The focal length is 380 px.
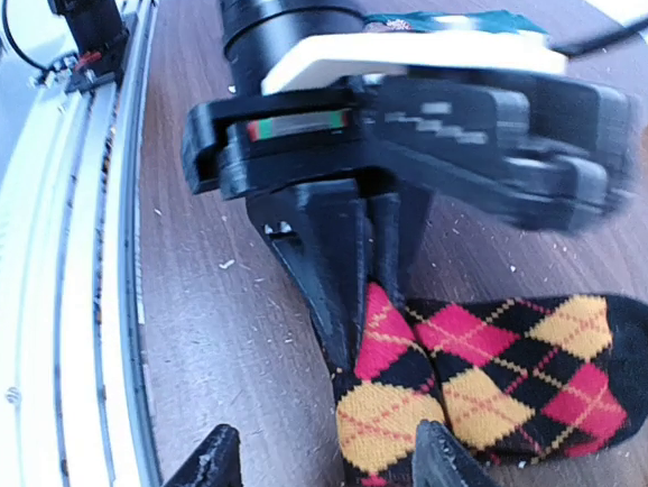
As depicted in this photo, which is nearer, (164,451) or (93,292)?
(164,451)

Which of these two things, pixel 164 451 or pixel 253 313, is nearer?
pixel 164 451

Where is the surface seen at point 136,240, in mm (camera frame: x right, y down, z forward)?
(-114, -1, 213)

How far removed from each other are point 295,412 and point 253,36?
0.499 ft

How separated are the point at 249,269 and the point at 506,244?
0.143 m

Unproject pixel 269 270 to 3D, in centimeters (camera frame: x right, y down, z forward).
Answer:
(-2.8, 1.4, 19.7)

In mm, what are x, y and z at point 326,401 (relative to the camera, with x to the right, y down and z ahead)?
(1, 70, 159)

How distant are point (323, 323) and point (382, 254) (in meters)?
0.036

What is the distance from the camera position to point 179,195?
23.0 centimetres

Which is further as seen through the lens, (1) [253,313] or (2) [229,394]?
(1) [253,313]

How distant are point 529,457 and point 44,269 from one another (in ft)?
0.933

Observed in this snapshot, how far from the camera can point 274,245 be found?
0.157m

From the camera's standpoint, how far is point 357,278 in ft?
0.419

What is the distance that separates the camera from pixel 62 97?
0.323 metres

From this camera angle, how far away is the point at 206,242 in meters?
0.209

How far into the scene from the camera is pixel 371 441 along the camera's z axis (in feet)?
0.389

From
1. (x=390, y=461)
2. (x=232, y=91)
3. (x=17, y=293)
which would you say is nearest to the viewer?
(x=390, y=461)

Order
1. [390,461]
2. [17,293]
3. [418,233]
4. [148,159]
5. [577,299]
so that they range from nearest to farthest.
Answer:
1. [390,461]
2. [418,233]
3. [577,299]
4. [17,293]
5. [148,159]

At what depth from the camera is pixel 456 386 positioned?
0.136 metres

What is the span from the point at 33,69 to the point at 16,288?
38.9 centimetres

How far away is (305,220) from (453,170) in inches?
2.26

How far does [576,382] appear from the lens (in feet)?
0.442

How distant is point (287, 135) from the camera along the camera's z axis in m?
0.106
